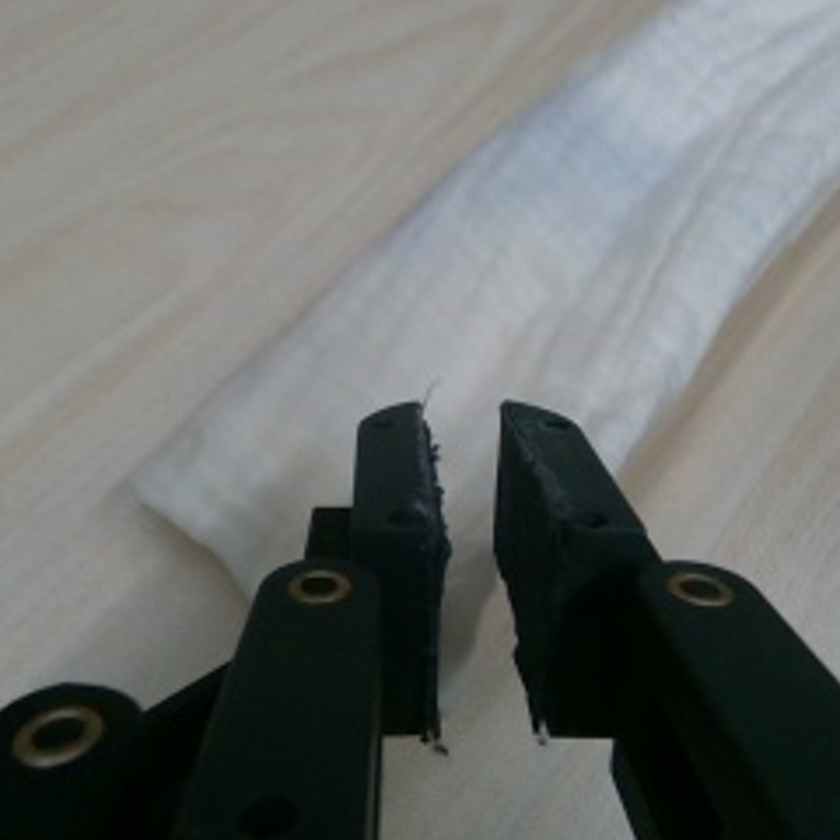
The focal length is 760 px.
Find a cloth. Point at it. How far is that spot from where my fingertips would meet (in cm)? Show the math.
Where the fingertips would meet: at (460, 470), depth ≈ 11.4 cm
Cloth: at (547, 292), depth ≈ 17.5 cm
Forward = object depth - fingertip depth = 17.5 - 11.4 = 6.1 cm
Right of the fingertips ≈ 2.5 cm
Down from the fingertips ≈ -3.7 cm
Distance = sqrt(forward^2 + right^2 + down^2) = sqrt(6.1^2 + 2.5^2 + (-3.7)^2) = 7.6 cm
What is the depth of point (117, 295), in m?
0.169
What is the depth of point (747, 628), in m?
0.067
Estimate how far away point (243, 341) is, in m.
0.167
